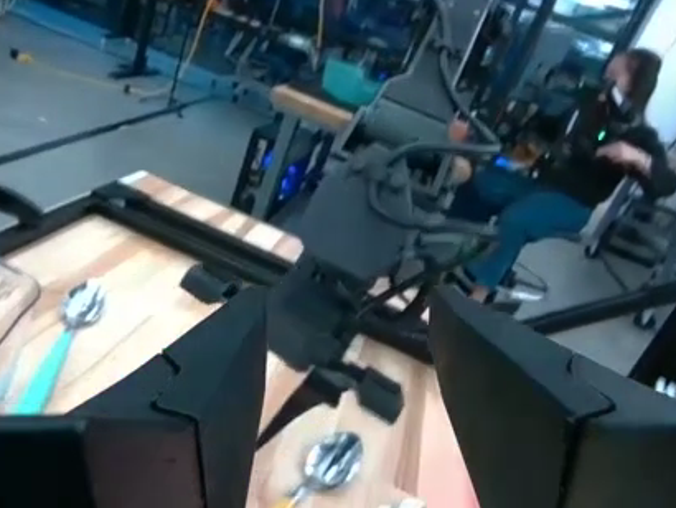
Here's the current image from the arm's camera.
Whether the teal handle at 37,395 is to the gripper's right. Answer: no
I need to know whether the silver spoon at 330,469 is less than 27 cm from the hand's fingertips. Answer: no
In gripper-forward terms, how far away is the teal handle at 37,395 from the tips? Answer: 256 mm
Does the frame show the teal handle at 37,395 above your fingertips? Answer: no
